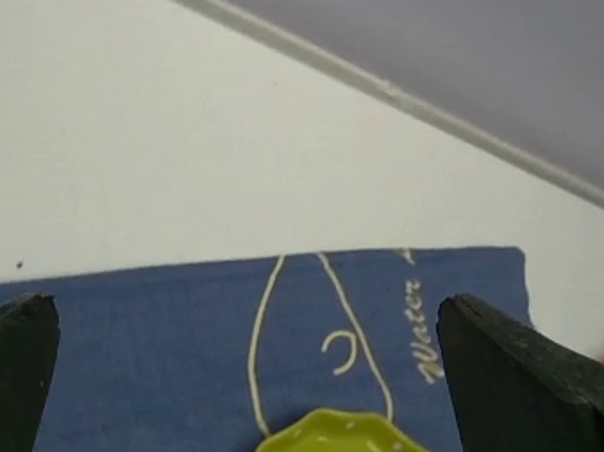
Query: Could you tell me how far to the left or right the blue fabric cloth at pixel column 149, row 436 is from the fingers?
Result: Left 2.7 inches
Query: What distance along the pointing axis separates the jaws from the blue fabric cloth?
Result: 3.3 inches
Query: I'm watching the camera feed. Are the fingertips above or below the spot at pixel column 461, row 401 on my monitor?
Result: Above
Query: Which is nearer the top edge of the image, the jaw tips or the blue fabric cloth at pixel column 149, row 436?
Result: The jaw tips
